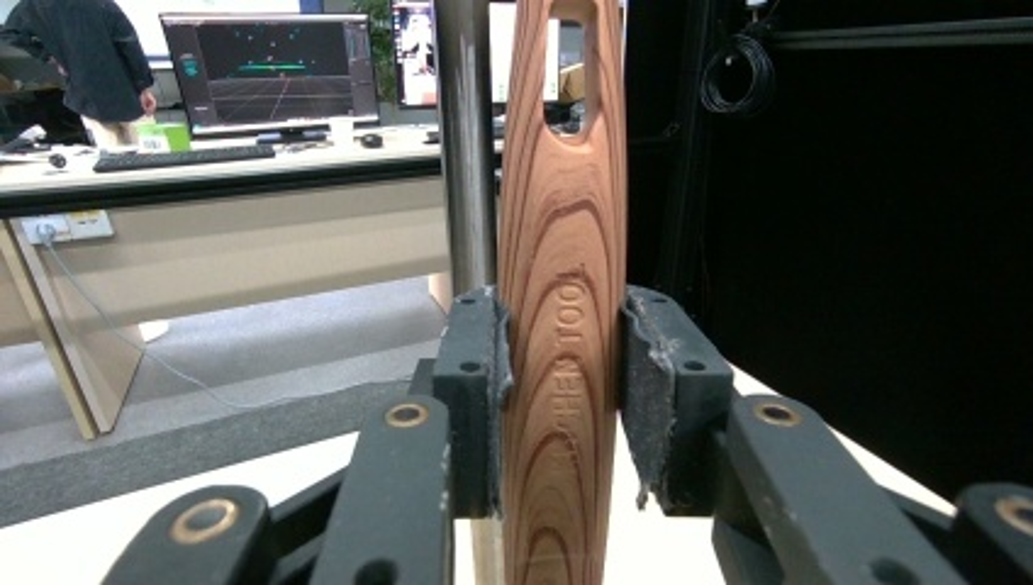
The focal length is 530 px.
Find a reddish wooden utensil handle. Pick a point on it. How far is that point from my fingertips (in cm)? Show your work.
Where the fingertips would meet: at (564, 323), depth: about 11.2 cm
Reddish wooden utensil handle: at (564, 244), depth: about 9.1 cm
Forward = object depth - fingertip depth = 9.1 - 11.2 = -2.1 cm
Right of the fingertips: about -0.2 cm
Down from the fingertips: about -1.5 cm
Straight-line distance = sqrt(forward^2 + right^2 + down^2) = sqrt((-2.1)^2 + (-0.2)^2 + (-1.5)^2) = 2.6 cm
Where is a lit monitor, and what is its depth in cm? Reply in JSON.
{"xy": [271, 71], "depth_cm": 157.5}
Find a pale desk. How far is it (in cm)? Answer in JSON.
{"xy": [232, 225], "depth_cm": 137.3}
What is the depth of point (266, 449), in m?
1.39
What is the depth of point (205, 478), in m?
0.48
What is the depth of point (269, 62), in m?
1.56
